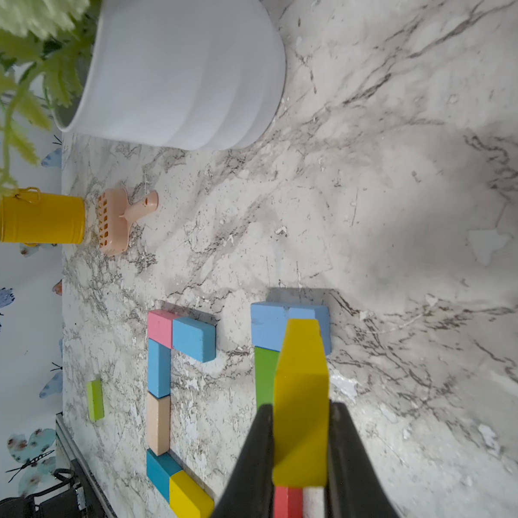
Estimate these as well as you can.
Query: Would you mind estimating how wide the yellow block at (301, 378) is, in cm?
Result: about 1.6 cm
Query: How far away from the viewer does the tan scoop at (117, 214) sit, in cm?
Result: about 40.5 cm
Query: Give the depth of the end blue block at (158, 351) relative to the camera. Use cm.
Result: about 32.1 cm
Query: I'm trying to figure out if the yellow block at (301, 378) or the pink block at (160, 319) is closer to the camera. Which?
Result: the yellow block
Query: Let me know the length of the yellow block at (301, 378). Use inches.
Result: about 2.3 in
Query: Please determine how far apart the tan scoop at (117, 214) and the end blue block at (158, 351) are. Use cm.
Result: about 20.0 cm
